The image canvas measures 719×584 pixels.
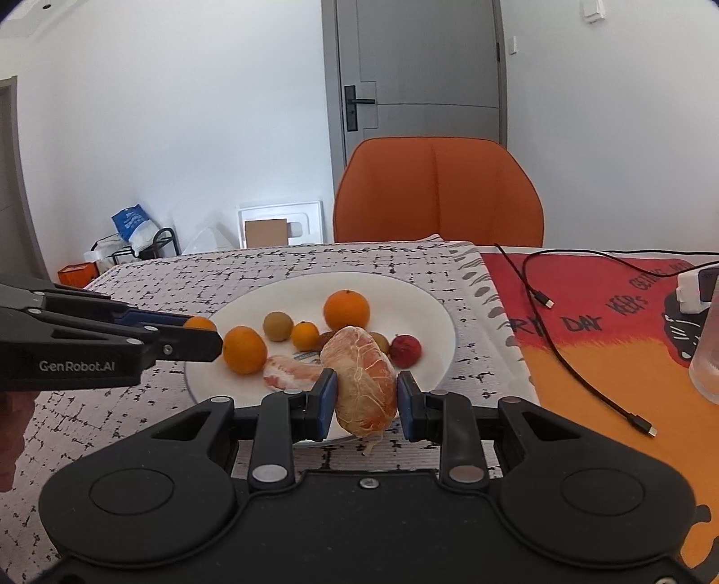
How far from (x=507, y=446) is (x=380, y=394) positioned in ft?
0.21

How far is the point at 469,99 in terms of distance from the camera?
4.572 ft

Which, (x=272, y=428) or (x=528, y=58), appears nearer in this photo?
(x=272, y=428)

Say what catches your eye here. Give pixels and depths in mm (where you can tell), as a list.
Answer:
- black cable (562,355)
- peeled pomelo segment (363,382): 132 mm
- red-orange mat (607,324): 297 mm

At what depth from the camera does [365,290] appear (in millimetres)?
318

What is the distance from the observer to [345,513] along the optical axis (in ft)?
0.15

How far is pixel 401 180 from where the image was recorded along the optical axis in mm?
718

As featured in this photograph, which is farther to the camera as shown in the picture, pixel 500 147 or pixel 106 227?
pixel 106 227

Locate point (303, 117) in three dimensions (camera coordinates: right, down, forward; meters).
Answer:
(-0.327, -0.892, 1.480)

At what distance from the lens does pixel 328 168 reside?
5.270 ft

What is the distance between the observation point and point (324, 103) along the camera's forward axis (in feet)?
4.73

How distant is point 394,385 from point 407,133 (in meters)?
1.60

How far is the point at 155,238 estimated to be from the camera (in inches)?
62.72

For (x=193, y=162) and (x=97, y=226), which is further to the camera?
(x=97, y=226)

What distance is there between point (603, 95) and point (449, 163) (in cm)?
54.8

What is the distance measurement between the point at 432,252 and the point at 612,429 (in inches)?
13.01

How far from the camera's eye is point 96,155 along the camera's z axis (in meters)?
1.51

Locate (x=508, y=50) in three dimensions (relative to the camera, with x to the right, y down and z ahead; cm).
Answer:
(67.2, -118.0, 118.5)
